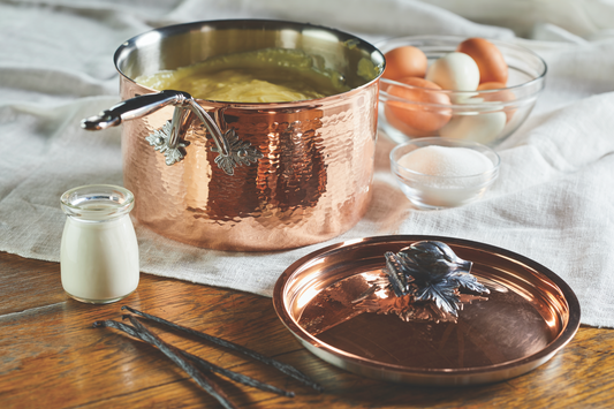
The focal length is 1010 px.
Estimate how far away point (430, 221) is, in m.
0.818
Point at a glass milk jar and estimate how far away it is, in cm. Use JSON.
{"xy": [98, 244], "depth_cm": 67.5}
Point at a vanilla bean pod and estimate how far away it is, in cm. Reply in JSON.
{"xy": [234, 347], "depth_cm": 65.0}
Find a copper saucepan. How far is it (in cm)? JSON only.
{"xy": [245, 142], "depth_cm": 71.8}
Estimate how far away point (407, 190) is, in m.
0.851
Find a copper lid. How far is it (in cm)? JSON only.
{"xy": [423, 346], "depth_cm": 64.7}
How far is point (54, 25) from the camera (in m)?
1.275
